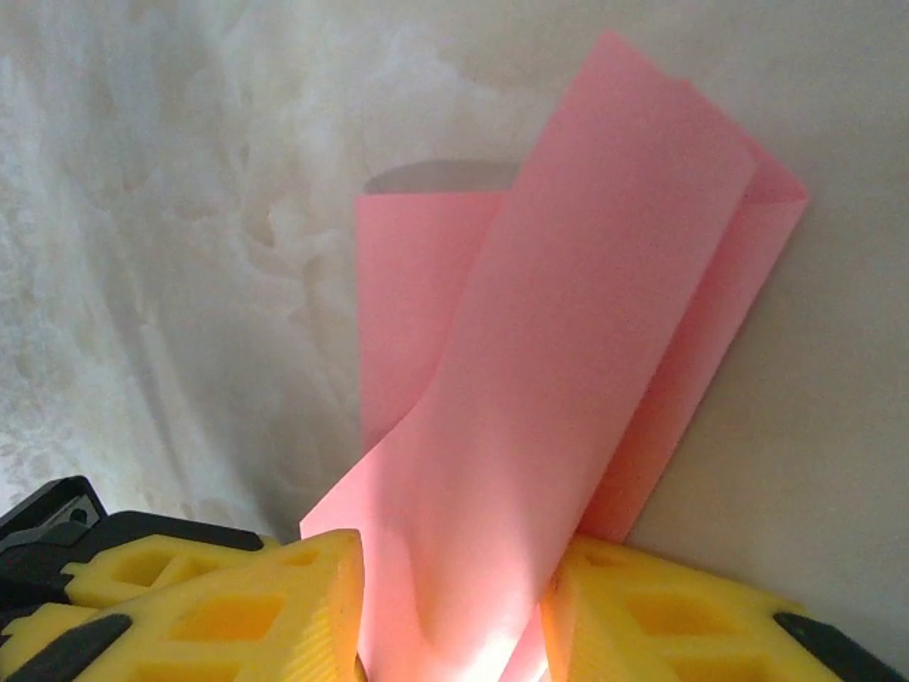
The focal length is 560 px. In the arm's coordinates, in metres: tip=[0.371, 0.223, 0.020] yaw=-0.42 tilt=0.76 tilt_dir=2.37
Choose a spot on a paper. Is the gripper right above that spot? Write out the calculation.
Paper: pixel (550, 320)
Spot straight below the gripper: (460, 557)
Error right in the image ≈ 0.013 m
Error up in the image ≈ 0.041 m
Image right, in the arm's axes = (cos(yaw), sin(yaw)) = (cos(-0.42), sin(-0.42)) = (0.913, -0.408)
Image up, in the arm's axes = (-sin(yaw), cos(yaw)) = (0.408, 0.913)
Move = error right × image right + error up × image up = 0.013 × (0.913, -0.408) + 0.041 × (0.408, 0.913) = (0.029, 0.032) m
Target = tip + move = (0.371, 0.223) + (0.029, 0.032) = (0.400, 0.255) m
Distance to move = √(0.029² + 0.032²) = 0.043 m
Lined up (within 0.02 m)? 0.043 ≥ 0.02, so no
